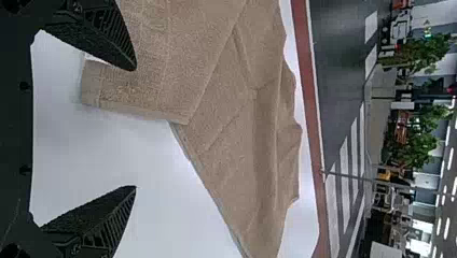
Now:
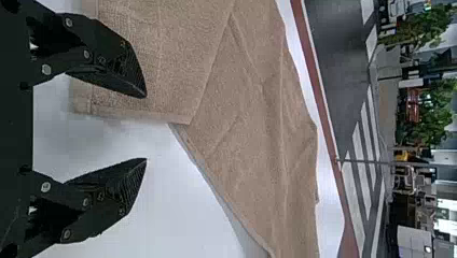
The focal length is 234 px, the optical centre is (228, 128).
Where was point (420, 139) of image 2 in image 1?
[404, 160]
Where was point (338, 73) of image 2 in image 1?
[334, 87]
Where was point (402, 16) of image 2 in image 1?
[402, 40]
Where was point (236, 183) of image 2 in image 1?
[222, 179]
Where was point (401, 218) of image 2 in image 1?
[376, 235]
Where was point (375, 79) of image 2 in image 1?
[369, 97]
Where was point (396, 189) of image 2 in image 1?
[375, 206]
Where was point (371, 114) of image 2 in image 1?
[361, 131]
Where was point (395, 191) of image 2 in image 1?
[373, 208]
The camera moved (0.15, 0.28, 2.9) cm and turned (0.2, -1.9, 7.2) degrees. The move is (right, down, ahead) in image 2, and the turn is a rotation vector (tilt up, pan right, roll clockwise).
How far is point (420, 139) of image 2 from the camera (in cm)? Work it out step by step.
Match in image 1: (404, 160)
Lens distortion: small
With the camera's turn undone = (404, 160) rotated by (-0.2, 1.9, -7.2) degrees = (419, 138)
Shift in x = 419 - 420 = -1 px, too small to triangulate
Depth by eye: about 812.2 cm
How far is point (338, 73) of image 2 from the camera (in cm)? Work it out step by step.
Match in image 1: (334, 87)
Lens distortion: small
With the camera's turn undone = (334, 87) rotated by (-0.2, 1.9, -7.2) degrees = (337, 74)
Shift in x = 337 - 338 = -1 px, too small to triangulate
Depth by eye: about 369.1 cm
